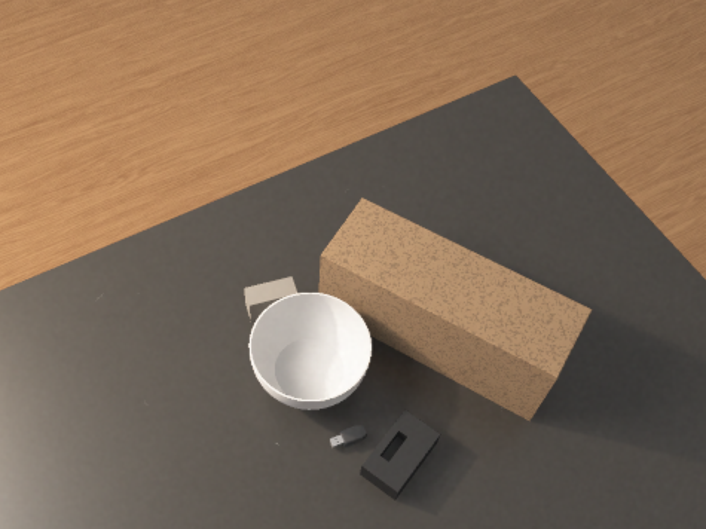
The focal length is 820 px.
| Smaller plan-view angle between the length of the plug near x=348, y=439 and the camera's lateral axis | 24° |
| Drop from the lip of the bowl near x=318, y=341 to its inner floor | 5.4 cm |
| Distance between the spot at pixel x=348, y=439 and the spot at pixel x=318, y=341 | 11.2 cm |
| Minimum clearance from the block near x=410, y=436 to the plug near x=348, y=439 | 1.6 cm |
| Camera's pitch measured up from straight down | 33° |
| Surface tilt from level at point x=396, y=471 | 0° |
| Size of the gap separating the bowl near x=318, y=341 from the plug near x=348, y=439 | 2.6 cm |
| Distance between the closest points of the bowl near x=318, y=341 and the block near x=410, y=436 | 4.8 cm |
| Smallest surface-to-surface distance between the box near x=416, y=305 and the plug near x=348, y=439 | 9.3 cm |
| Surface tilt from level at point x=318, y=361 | 0° |
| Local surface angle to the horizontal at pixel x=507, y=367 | 90° |
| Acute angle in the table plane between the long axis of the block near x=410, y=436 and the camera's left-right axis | 54° |
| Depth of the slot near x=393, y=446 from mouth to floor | 1.5 cm |
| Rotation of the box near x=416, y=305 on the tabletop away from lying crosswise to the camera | 30° |
